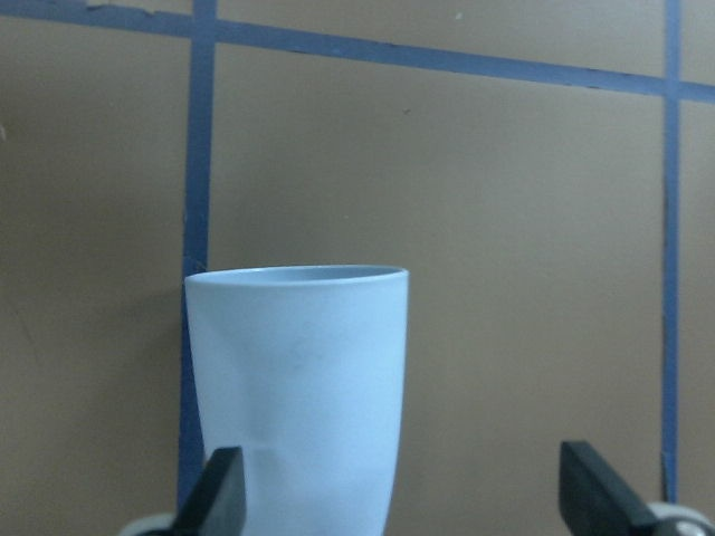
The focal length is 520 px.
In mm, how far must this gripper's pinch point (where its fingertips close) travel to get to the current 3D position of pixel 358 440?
23

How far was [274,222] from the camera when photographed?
227 millimetres

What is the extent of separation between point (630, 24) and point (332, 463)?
0.272 meters

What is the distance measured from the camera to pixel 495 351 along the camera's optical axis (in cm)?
25.2

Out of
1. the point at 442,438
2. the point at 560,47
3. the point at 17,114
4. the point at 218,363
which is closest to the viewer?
the point at 218,363

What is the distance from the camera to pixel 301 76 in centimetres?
23.2

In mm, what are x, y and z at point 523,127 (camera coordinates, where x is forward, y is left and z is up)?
(260, -82, 71)

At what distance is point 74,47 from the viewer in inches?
8.19

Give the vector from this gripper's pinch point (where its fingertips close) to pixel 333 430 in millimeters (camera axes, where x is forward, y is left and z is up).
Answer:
(14, 21, 4)

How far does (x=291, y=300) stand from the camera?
162 millimetres

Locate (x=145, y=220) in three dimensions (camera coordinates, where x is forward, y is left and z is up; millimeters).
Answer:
(213, 88, 20)

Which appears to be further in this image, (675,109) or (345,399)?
(675,109)

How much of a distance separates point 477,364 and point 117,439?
161 millimetres

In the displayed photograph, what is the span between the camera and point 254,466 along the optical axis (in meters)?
0.169

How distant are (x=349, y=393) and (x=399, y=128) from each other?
130 millimetres

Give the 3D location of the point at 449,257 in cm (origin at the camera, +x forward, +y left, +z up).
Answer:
(24.7, -4.3, 0.6)

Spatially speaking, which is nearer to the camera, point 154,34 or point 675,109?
point 154,34

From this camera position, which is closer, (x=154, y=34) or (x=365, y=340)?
(x=365, y=340)

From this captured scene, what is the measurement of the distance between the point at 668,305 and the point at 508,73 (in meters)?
0.150

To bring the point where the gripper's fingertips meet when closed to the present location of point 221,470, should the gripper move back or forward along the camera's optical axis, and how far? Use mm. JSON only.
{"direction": "back", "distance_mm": 30}

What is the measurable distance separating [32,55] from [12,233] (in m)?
0.071

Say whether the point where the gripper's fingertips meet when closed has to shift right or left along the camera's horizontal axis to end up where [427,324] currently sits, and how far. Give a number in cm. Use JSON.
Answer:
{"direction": "right", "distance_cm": 2.0}

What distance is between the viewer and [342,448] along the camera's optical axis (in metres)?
0.177

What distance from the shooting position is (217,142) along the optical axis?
0.726ft

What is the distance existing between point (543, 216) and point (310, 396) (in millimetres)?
158

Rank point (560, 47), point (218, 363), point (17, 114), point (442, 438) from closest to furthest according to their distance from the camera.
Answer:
point (218, 363) → point (17, 114) → point (442, 438) → point (560, 47)

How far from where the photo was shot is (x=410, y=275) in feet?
0.794
